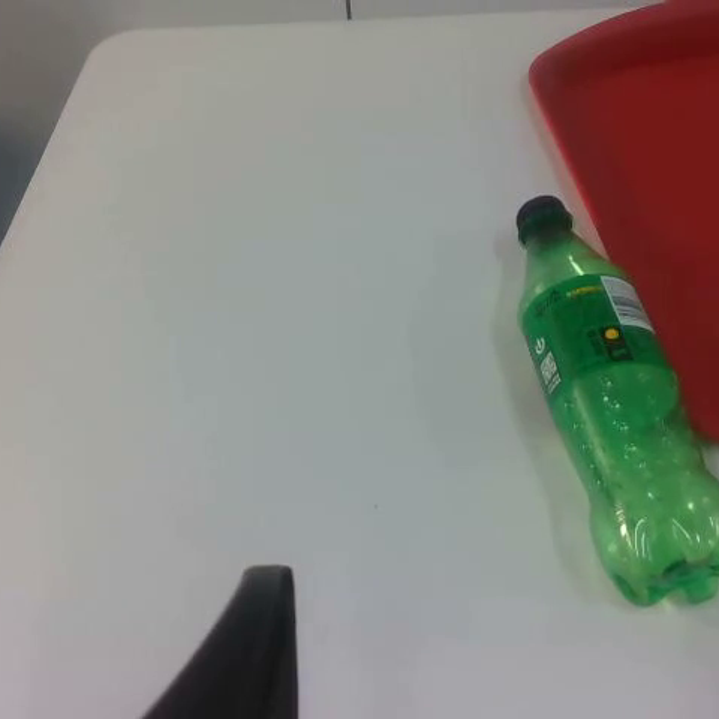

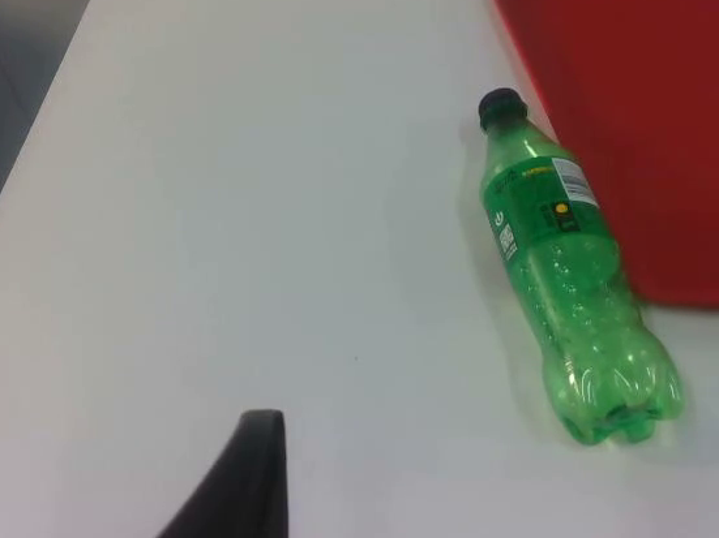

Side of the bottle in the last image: right.
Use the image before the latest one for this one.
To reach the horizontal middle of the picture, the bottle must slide left.
